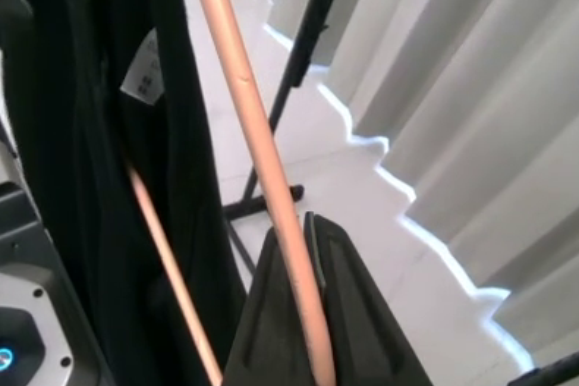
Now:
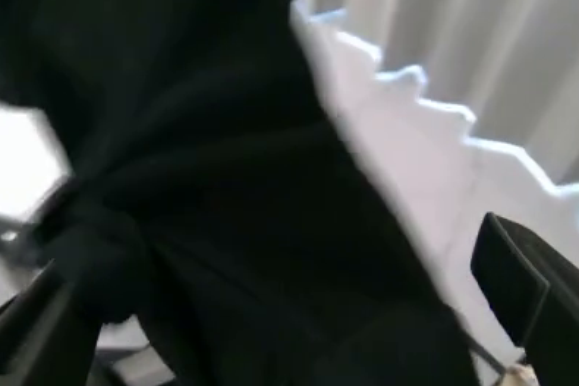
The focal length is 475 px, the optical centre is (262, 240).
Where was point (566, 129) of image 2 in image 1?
[495, 230]
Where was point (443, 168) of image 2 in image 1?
[382, 235]
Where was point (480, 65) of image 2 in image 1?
[439, 155]
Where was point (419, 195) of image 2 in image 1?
hidden
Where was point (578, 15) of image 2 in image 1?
[529, 138]
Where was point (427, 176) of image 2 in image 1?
[366, 238]
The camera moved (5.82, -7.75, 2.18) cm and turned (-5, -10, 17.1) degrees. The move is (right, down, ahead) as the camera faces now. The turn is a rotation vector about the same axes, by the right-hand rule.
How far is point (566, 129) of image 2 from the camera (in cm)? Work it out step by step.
Match in image 1: (495, 230)
Lens distortion: small
Without the rotation = (495, 230) rotated by (5, 10, -17.1) degrees = (589, 95)
Parallax in y = 95 - 129 = -34 px
Pixels from centre = 95 - 240 = -145 px
Depth = (focal length * move down - pixels from centre * move ahead) / parallax = (475 * (-7.75) - (-145) * 2.18) / (-34) = (-3681.25 - (-316.1)) / (-34) = -3365.15 / (-34) = 99.0 cm
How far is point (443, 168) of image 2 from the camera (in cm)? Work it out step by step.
Match in image 1: (382, 235)
Lens distortion: small
Without the rotation = (382, 235) rotated by (5, 10, -17.1) degrees = (462, 142)
Parallax in y = 142 - 168 = -26 px
Pixels from centre = 142 - 240 = -98 px
Depth = (focal length * move down - pixels from centre * move ahead) / parallax = (475 * (-7.75) - (-98) * 2.18) / (-26) = (-3681.25 - (-213.64)) / (-26) = -3467.61 / (-26) = 133.4 cm
